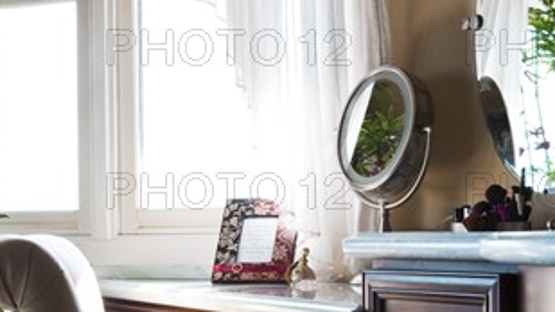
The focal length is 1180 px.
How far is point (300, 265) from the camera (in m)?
2.76
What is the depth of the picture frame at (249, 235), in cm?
285.4
